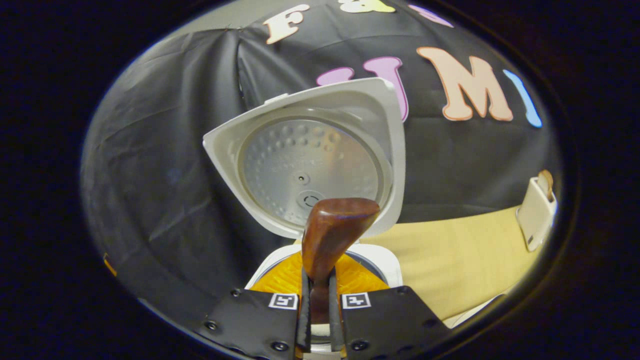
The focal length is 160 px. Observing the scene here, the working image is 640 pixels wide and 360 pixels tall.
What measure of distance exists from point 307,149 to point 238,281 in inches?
32.15

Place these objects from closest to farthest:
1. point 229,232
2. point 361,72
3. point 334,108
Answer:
point 334,108 < point 361,72 < point 229,232

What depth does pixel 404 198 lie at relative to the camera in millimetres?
545

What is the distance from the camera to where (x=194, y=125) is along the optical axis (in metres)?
0.485

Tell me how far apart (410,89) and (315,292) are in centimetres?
56.9

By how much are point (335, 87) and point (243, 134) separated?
0.106 meters

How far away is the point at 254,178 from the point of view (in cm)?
18.5

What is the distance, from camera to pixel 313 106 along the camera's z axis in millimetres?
121

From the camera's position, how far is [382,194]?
0.535ft

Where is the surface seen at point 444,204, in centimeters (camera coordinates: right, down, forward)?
(48.7, 9.2, 48.4)

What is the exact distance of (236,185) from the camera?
0.617 ft

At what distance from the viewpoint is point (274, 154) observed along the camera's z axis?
161 millimetres

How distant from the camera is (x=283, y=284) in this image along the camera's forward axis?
8.1 cm

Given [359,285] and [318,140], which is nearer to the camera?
[359,285]

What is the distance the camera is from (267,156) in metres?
0.164

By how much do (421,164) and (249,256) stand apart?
908mm

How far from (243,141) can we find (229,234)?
2.248 feet

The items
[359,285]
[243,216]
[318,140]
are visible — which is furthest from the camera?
[243,216]

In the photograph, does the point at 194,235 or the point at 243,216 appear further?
the point at 243,216

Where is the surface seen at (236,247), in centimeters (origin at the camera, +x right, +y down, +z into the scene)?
(-41.0, 35.2, 65.5)

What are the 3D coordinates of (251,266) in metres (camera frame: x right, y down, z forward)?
(-0.366, 0.499, 0.696)

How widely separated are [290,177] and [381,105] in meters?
0.125

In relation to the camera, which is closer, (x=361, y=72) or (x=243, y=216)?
(x=361, y=72)
